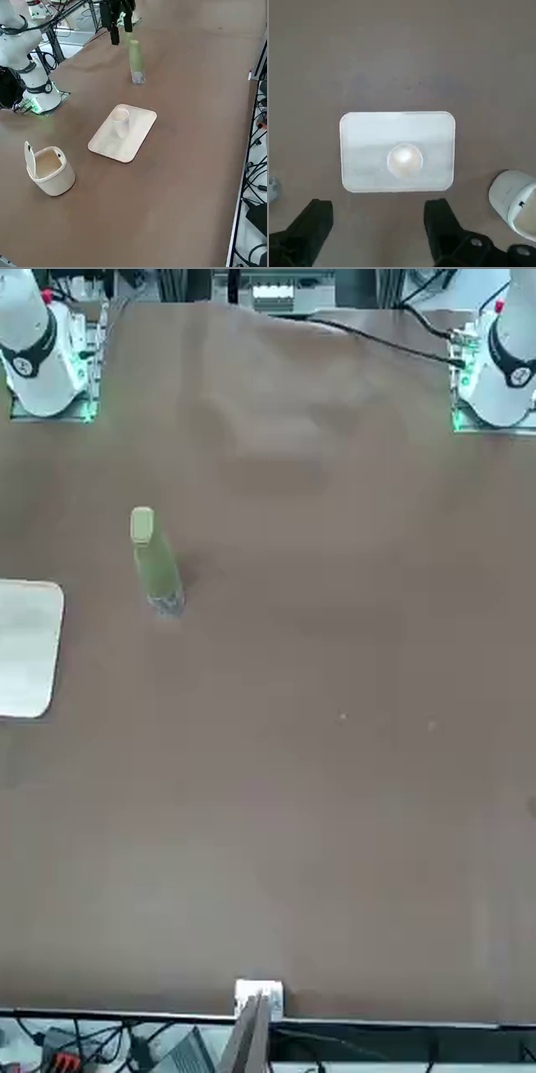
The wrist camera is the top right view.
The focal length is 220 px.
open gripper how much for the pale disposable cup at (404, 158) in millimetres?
around 94mm
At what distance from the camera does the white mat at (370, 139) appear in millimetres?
around 578mm
